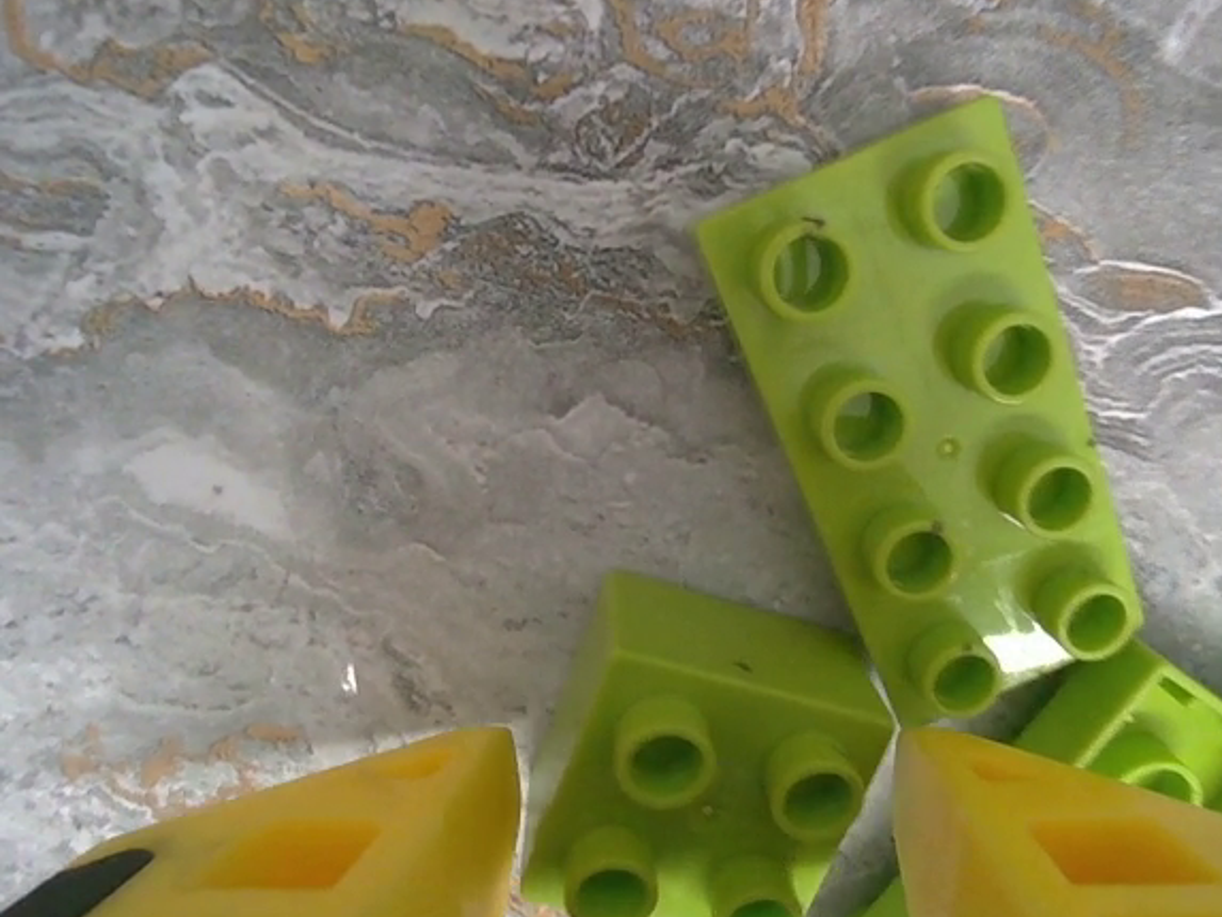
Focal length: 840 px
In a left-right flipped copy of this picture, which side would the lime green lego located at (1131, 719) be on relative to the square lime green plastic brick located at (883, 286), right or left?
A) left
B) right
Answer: A) left
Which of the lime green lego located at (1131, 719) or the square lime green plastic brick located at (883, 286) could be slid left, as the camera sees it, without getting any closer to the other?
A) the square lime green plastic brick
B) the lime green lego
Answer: A) the square lime green plastic brick
